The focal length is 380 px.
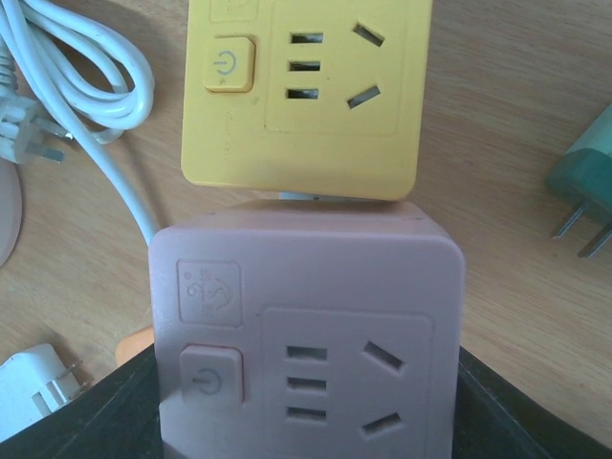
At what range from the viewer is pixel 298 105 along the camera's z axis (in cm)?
8.8

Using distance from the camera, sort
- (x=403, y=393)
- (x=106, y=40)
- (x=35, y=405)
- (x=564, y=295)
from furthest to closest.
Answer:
(x=35, y=405), (x=106, y=40), (x=564, y=295), (x=403, y=393)

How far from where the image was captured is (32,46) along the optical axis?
7.15 inches

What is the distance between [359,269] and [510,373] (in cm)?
13.4

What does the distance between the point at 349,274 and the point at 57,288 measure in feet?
0.706

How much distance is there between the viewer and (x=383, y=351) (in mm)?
69

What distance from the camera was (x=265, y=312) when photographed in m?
0.071

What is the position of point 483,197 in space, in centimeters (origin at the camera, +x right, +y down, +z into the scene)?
(7.7, -1.2, 15.9)

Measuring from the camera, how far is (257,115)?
9.1 cm

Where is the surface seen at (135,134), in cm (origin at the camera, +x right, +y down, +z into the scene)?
(-9.0, -4.9, 19.9)

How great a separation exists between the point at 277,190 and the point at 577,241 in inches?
5.22

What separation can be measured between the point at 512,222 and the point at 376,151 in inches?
4.04

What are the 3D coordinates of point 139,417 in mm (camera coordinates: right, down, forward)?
(-32, 37, 72)

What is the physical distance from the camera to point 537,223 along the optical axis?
0.154 metres

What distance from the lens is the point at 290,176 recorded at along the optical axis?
0.090 meters

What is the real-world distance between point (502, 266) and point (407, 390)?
4.35 inches

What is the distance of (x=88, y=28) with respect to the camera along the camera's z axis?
17.8 centimetres

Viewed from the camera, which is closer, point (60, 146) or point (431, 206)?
point (431, 206)

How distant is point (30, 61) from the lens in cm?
18.0

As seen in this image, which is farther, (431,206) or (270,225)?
(431,206)

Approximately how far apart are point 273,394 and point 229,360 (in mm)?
11

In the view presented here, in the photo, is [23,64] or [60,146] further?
[60,146]

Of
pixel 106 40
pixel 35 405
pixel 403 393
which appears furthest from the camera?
pixel 35 405
